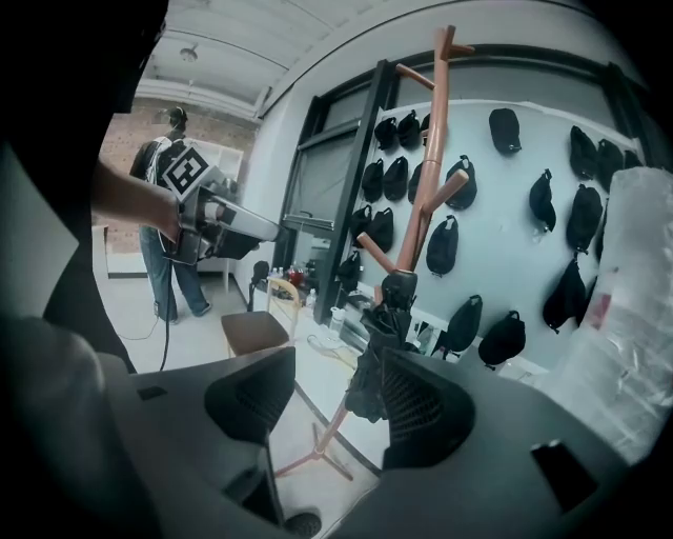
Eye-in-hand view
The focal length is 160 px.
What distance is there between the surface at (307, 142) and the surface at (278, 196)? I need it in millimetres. Approximately 639 mm.
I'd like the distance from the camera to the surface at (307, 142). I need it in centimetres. Approximately 133.8 cm.
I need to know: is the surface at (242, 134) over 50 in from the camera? Yep.
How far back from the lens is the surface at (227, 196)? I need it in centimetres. Approximately 20.6 cm.
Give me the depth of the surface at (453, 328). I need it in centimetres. Approximately 57.1 cm.
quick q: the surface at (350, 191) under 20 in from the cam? Nope.
